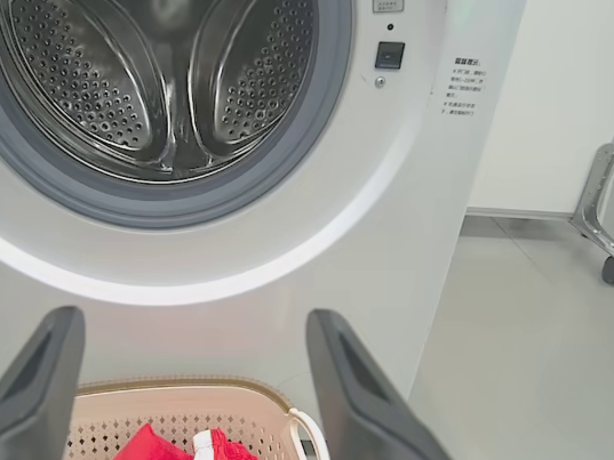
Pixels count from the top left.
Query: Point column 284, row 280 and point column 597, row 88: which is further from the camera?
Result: point column 597, row 88
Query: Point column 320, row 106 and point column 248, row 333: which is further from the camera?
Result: point column 248, row 333
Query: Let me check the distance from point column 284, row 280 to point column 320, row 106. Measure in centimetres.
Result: 17.7
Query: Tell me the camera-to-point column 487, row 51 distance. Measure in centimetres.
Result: 49.6
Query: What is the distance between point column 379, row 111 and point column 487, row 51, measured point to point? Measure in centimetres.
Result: 9.5
